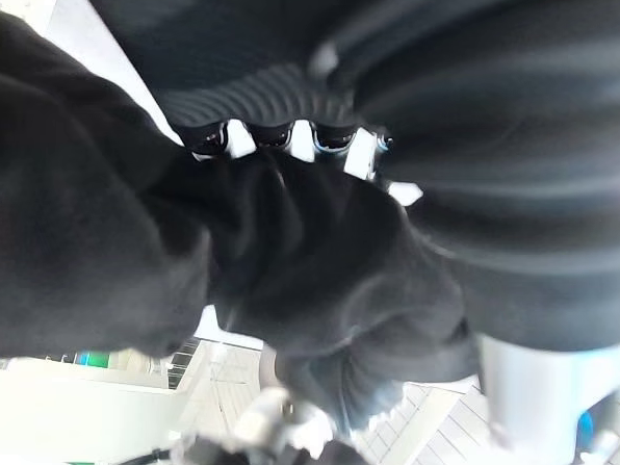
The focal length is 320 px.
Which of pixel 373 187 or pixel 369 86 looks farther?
pixel 373 187

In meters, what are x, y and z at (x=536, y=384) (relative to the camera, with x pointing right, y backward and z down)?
(0.068, -0.094, 0.046)

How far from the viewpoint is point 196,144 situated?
0.104m

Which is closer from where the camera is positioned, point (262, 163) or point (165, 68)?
point (165, 68)

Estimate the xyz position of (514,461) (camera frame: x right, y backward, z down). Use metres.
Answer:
(0.073, -0.110, 0.082)

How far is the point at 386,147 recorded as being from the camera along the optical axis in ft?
0.249

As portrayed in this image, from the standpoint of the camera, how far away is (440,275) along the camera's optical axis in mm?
119

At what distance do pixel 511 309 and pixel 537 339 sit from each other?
15 mm

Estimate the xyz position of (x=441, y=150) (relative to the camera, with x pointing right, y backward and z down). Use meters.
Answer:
(0.024, -0.061, -0.015)

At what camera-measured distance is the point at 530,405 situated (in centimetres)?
9.9

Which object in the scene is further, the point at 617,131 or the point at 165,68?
the point at 165,68

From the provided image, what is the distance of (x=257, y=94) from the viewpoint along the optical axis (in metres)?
0.078

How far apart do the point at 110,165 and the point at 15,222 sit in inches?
0.98

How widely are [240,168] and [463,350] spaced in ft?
0.395

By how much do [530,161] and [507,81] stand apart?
0.51 inches

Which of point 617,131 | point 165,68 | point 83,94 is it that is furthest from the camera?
point 83,94

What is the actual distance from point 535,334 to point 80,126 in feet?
0.412

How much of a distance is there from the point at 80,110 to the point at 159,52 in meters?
0.037

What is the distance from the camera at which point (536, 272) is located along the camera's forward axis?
0.212 feet

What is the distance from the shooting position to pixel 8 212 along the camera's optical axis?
0.249ft

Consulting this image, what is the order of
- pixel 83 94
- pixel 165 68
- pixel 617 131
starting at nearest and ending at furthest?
pixel 617 131
pixel 165 68
pixel 83 94

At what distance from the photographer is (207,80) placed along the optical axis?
0.075 meters

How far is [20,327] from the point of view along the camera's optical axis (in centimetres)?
8.7
